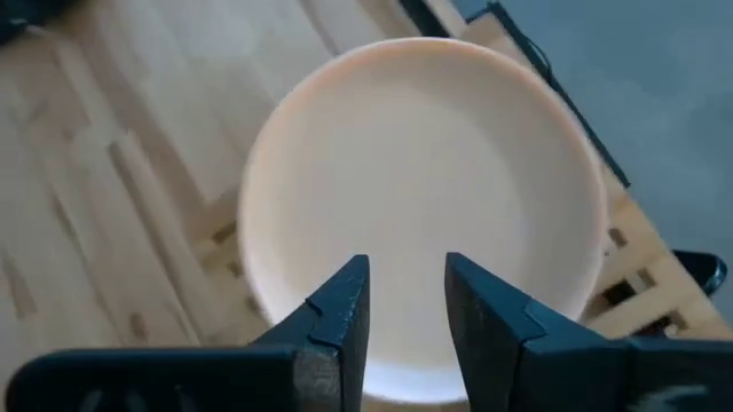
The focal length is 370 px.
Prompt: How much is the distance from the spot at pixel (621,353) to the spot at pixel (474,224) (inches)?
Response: 6.8

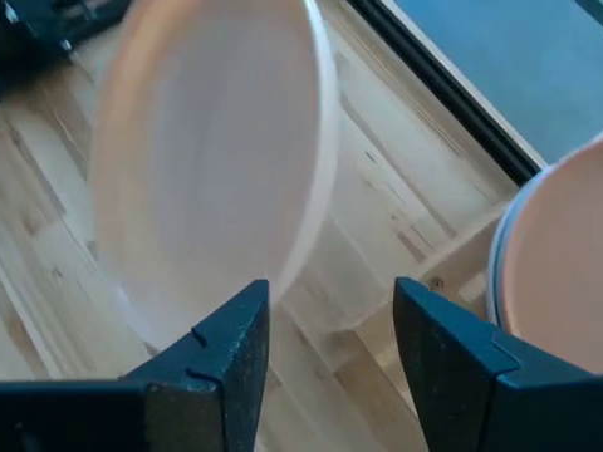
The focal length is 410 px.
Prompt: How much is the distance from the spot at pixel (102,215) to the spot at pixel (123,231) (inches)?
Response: 0.6

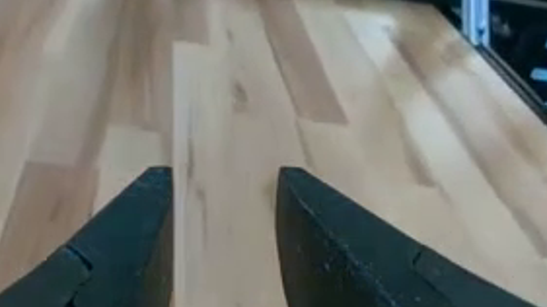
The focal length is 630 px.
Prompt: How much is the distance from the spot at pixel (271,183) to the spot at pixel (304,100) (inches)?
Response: 4.8

